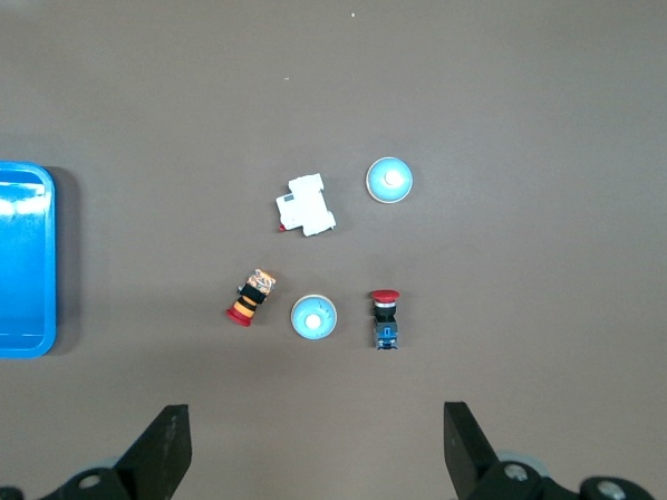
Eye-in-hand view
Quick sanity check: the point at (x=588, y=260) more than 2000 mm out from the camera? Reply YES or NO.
NO.
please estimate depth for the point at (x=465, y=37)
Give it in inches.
23.7 in.
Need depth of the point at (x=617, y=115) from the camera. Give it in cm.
60.8 cm.
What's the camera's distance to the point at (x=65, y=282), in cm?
61.4 cm.
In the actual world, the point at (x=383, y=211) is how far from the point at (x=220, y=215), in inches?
9.0 in.
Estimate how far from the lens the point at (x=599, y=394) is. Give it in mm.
628 mm.
